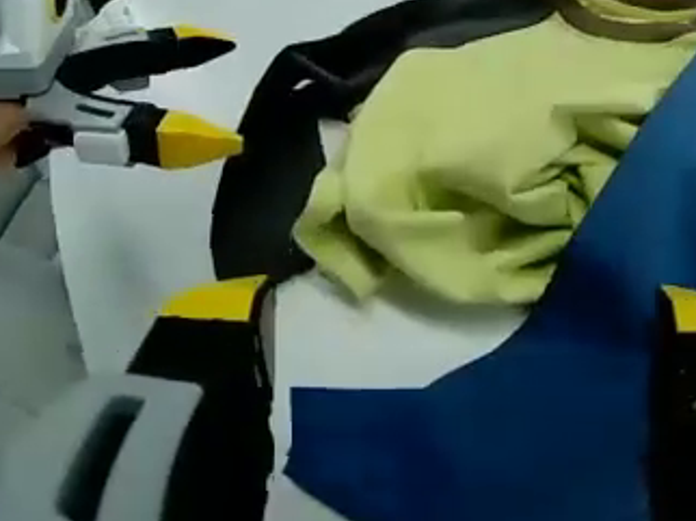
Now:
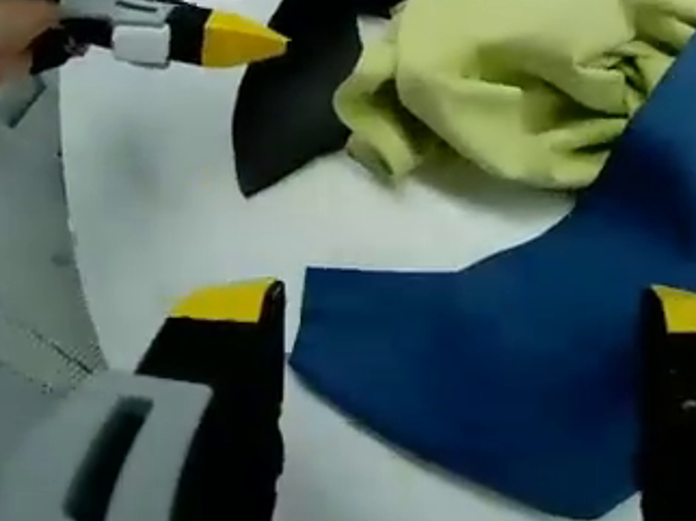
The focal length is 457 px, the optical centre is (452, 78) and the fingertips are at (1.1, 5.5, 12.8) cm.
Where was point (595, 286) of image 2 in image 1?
[553, 392]
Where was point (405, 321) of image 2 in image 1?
[384, 432]
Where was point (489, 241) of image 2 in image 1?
[450, 357]
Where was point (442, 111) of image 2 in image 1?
[390, 242]
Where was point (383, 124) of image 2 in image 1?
[342, 250]
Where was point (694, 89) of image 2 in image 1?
[642, 183]
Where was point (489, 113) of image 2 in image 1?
[436, 238]
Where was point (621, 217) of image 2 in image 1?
[569, 331]
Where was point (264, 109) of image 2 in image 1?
[237, 226]
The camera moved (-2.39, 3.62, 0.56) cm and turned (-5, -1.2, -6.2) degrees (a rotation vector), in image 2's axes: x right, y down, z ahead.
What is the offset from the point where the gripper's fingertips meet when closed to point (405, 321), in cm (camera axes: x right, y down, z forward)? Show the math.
Same point in image 1: (384, 432)
Lens distortion: too large to triangulate
Depth by eye ≈ 14.2 cm
Right of the camera ≈ -1.6 cm
Down from the camera ≈ 8.4 cm
From the fingertips = (right, down, depth) - fingertips = (-1.6, 8.4, 14.2) - (1.1, 5.5, 12.8) = (-2.7, 2.9, 1.4) cm
Would the fingertips close on that exact spot? no
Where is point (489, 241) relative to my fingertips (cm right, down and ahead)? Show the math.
Same point in image 1: (450, 357)
Lens distortion: too large to triangulate
Depth by eye ≈ 16.8 cm
Right of the camera ≈ 1.4 cm
Down from the camera ≈ 6.3 cm
From the fingertips = (right, down, depth) - fingertips = (1.4, 6.3, 16.8) - (1.1, 5.5, 12.8) = (0.3, 0.8, 4.0) cm
Would the fingertips close on that exact spot? no
